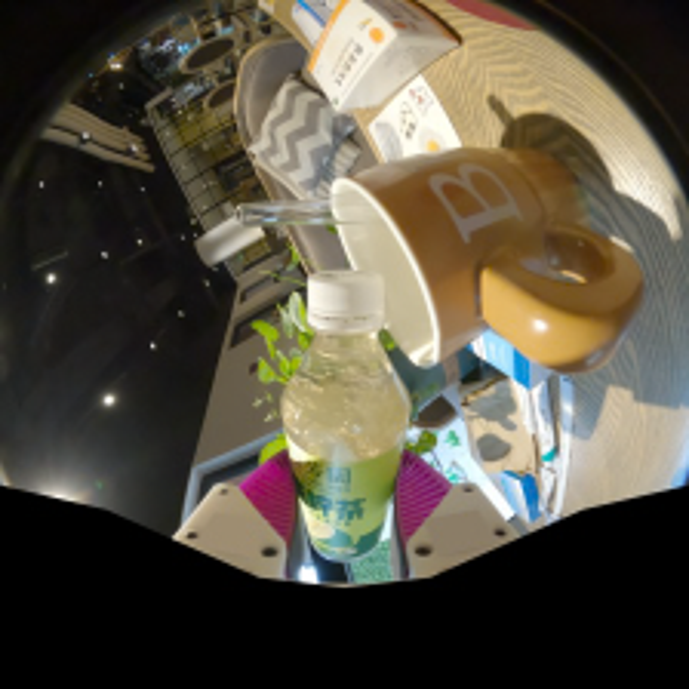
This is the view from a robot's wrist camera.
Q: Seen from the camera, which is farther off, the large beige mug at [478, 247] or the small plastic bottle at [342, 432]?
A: The small plastic bottle is farther.
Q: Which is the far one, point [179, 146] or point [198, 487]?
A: Point [179, 146] is deeper.
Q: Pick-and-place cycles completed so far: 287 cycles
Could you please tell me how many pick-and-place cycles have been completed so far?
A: 287 cycles
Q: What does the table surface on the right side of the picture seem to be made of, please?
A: It seems to be made of wood or a wood-look material with a visible grain.
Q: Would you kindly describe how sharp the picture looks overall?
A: The picture looks somewhat soft and low in resolution, so fine details and small print are hard to make out.
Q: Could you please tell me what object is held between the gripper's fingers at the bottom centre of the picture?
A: A bottle of drink
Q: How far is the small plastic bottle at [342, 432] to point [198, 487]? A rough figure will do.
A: Looks like 7 feet.
